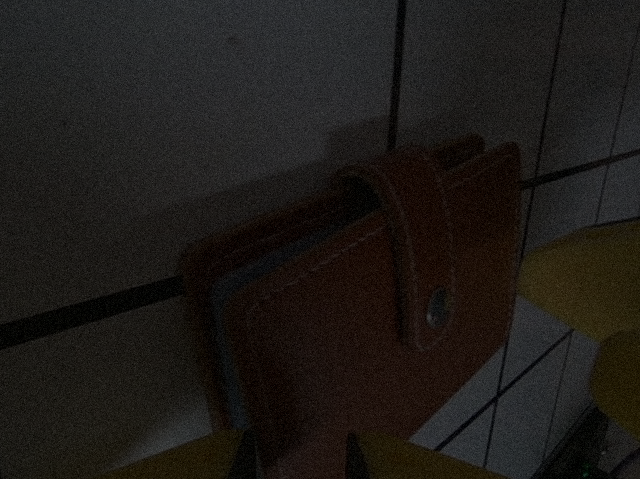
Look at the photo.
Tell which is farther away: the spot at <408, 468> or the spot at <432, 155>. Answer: spot at <432, 155>
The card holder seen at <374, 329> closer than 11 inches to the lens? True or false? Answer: true
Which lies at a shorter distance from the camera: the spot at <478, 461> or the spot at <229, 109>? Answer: spot at <229, 109>
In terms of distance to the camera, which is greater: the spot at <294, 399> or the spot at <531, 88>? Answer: spot at <531, 88>
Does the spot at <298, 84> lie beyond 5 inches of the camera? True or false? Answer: false
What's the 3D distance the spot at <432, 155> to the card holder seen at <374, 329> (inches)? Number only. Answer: 1.6
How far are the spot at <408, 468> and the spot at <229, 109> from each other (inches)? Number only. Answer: 2.6
